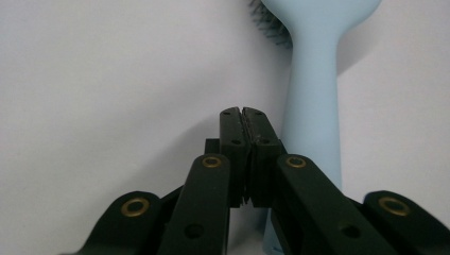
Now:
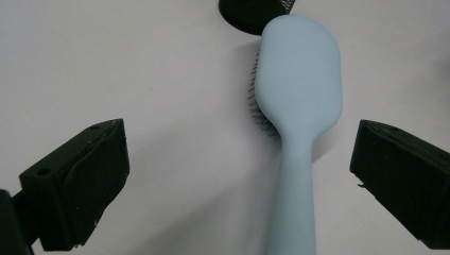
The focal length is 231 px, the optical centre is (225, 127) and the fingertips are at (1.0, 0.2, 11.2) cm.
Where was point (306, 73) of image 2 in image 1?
out of view
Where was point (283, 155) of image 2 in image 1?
[294, 58]
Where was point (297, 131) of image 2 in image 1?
[315, 25]
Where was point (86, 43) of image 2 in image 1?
out of view
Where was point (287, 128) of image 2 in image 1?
[300, 23]
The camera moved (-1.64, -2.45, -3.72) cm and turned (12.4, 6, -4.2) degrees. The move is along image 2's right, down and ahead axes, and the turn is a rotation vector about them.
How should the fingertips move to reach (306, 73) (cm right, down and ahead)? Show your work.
Same point in image 1: out of view, so can't triangulate
Depth ~ 17.8 cm
Right of the camera = (x - centre x) * depth / focal length = (306 - 225) * 17.8 / 231 = 6.2 cm
Down from the camera = (y - centre y) * depth / focal length = (73 - 127) * 17.8 / 231 = -4.2 cm
Offset = (right, down, depth) - fingertips = (6.2, -4.2, 17.8) - (1.0, 0.2, 11.2) = (5.2, -4.4, 6.6) cm
Between the fingers? no
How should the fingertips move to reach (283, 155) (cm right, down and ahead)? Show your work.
Same point in image 1: (294, 58)
Lens distortion: small
Corrected for the turn = (294, 58) rotated by (-12.4, -6, 4.2) degrees = (269, 115)
Shift in y = 115 - 155 = -40 px
Pixels from centre = 115 - 127 = -12 px
Depth = (focal length * move down - pixels from centre * move ahead) / shift = (231 * (-2.45) - (-12) * (-3.72)) / (-40) = (-565.95 - 44.64) / (-40) = -610.59 / (-40) = 15.3 cm
Right of the camera = (x - centre x) * depth / focal length = (283 - 225) * 15.3 / 231 = 3.8 cm
Down from the camera = (y - centre y) * depth / focal length = (155 - 127) * 15.3 / 231 = 1.9 cm
Offset = (right, down, depth) - fingertips = (3.8, 1.9, 15.3) - (1.0, 0.2, 11.2) = (2.8, 1.7, 4.1) cm
Between the fingers? no
